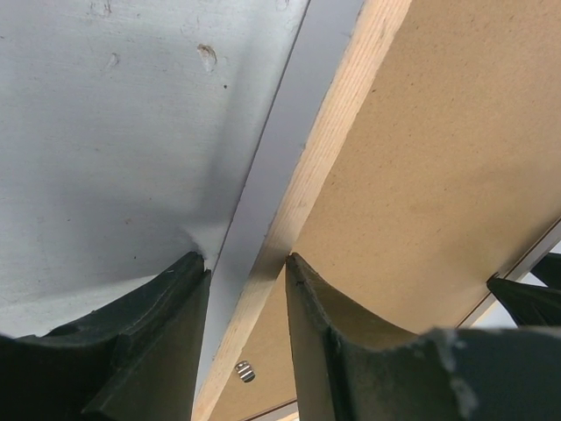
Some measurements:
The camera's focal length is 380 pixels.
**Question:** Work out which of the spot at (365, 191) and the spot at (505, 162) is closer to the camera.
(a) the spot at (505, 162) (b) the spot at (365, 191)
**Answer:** b

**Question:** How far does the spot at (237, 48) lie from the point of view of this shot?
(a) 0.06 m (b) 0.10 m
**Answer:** b

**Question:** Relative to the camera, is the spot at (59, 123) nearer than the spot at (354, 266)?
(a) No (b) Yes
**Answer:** b

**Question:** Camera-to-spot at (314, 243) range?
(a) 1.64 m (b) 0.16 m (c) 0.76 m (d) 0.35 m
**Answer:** b

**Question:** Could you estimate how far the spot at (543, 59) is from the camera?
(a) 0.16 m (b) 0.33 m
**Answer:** a

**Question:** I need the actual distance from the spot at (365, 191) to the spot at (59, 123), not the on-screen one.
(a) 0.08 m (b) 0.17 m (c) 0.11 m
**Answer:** c

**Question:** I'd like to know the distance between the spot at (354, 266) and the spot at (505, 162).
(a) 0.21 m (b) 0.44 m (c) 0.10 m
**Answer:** c

